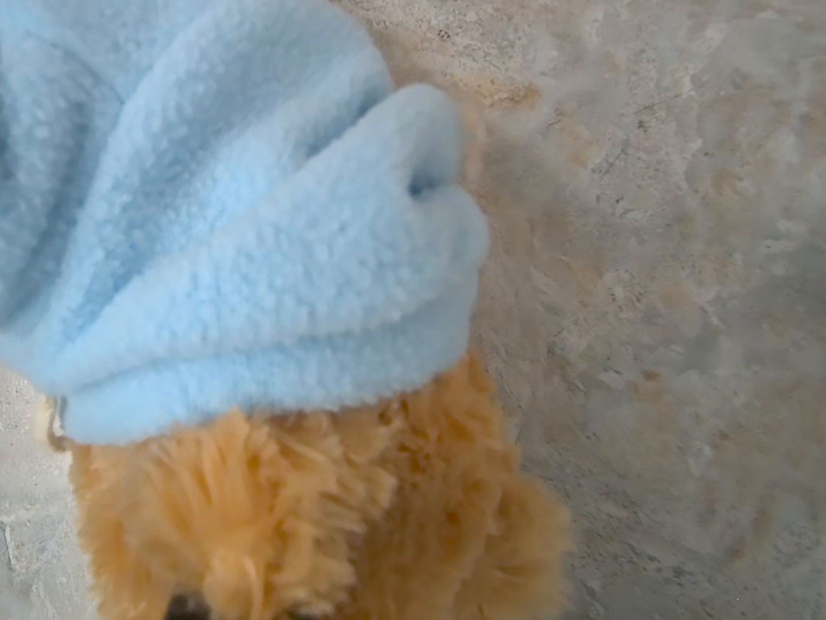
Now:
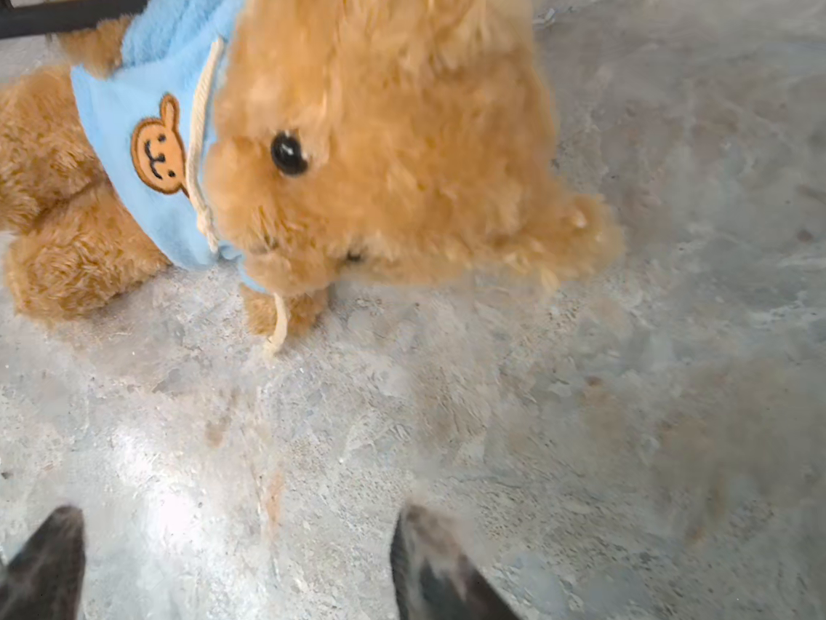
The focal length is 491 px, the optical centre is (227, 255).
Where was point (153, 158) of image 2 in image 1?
moved
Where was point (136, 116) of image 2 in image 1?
moved
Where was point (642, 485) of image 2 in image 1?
[686, 494]
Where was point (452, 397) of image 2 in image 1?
[488, 369]
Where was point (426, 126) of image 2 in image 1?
moved
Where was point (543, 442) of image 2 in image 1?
[584, 434]
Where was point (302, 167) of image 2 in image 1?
moved
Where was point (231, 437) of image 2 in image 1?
hidden
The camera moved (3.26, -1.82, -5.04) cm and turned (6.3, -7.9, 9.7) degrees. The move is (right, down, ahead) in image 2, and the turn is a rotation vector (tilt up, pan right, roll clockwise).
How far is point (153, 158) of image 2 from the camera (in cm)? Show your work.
Match in image 1: it moved, so can't triangulate
Estimated depth ≈ 20.4 cm
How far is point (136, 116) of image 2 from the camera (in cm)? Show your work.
Match in image 1: it moved, so can't triangulate
Estimated depth ≈ 20.4 cm
